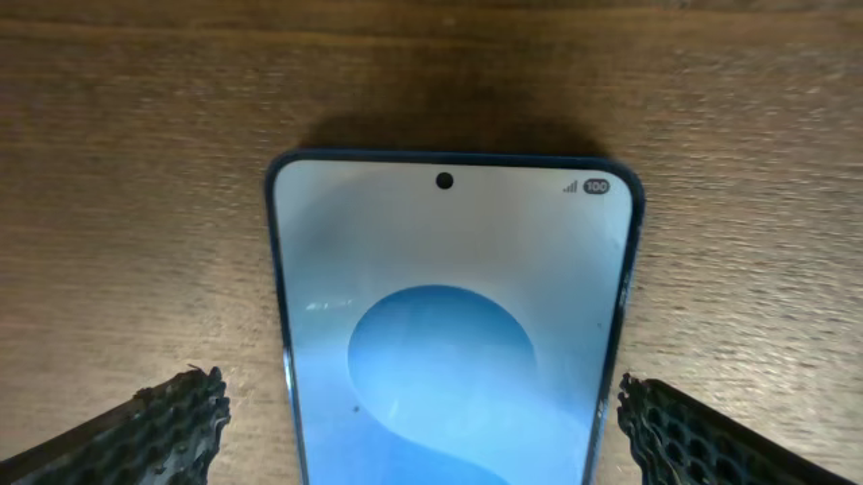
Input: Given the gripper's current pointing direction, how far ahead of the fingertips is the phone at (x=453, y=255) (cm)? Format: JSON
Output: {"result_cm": 1.1}
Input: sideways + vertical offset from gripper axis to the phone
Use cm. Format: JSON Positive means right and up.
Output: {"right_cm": 0.5, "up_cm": 3.0}
